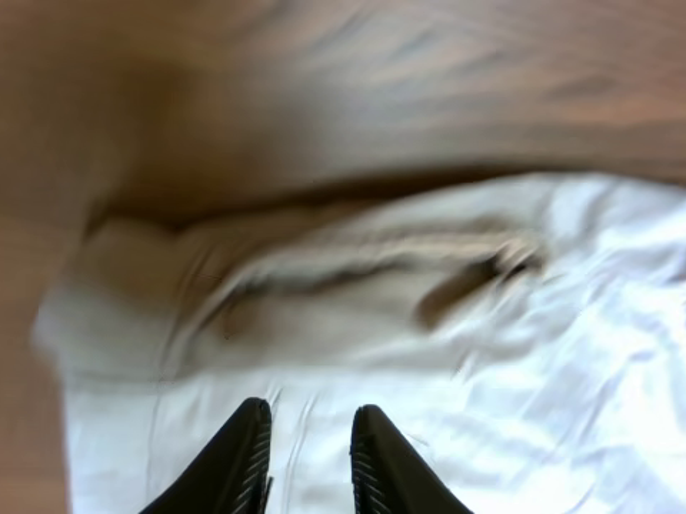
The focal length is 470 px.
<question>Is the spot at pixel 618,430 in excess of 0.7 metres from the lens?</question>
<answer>no</answer>
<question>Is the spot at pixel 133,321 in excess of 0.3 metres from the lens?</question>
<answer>no</answer>
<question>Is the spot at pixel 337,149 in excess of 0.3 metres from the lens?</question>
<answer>no</answer>
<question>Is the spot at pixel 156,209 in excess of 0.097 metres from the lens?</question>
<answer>yes</answer>
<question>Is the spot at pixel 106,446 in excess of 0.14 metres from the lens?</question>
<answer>yes</answer>
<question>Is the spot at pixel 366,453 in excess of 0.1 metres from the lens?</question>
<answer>no</answer>
